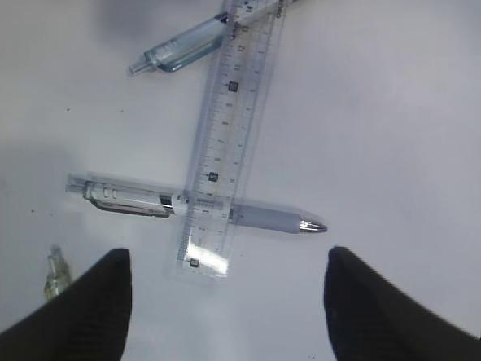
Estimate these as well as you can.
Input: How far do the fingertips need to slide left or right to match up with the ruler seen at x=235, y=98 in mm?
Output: 5 to the right
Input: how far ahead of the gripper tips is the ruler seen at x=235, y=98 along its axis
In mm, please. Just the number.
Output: 113
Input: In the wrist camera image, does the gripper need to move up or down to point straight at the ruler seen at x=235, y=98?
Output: up
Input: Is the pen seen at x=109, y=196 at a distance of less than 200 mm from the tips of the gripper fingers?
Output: Yes.
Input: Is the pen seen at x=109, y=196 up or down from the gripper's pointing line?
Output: down
